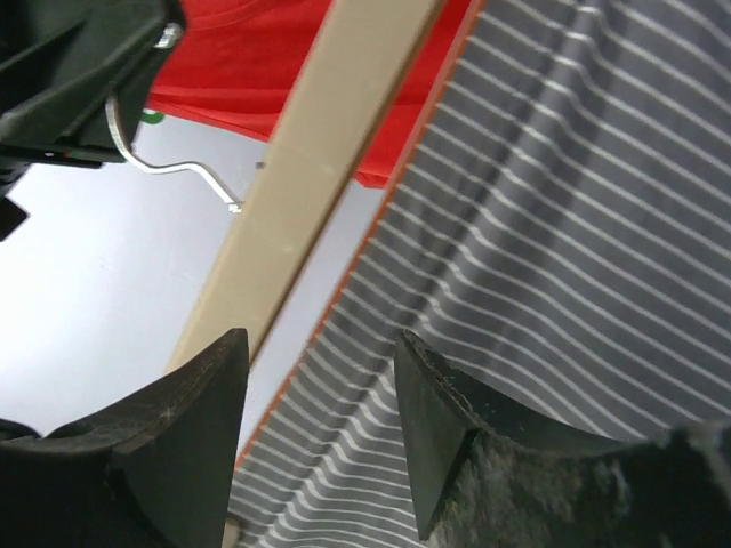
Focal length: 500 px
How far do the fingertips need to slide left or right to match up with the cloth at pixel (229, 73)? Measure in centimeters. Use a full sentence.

The left/right displacement of the cloth at pixel (229, 73) relative to the tool tip is 8.0 cm to the left.

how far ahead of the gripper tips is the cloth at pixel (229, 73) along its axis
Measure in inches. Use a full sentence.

The along-axis distance from the fingertips to the cloth at pixel (229, 73) works out to 12.4 in.

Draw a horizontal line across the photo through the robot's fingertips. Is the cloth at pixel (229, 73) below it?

No.

